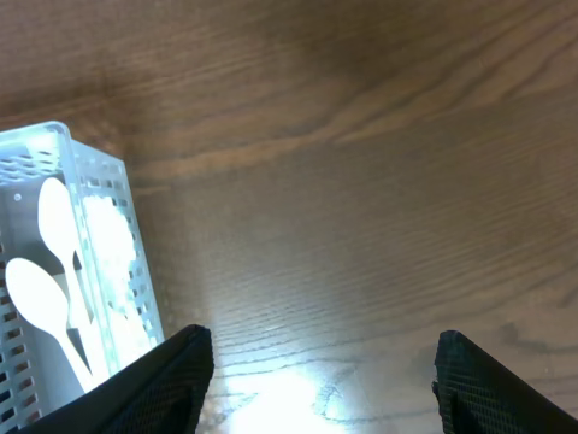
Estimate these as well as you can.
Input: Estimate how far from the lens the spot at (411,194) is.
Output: around 31.4 centimetres
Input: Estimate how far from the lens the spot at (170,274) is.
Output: around 32.9 centimetres
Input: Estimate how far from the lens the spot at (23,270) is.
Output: around 31.4 centimetres
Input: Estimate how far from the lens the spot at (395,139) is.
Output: around 31.4 centimetres
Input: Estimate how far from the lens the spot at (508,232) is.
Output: around 30.9 centimetres
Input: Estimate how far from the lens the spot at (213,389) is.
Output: around 32.8 centimetres
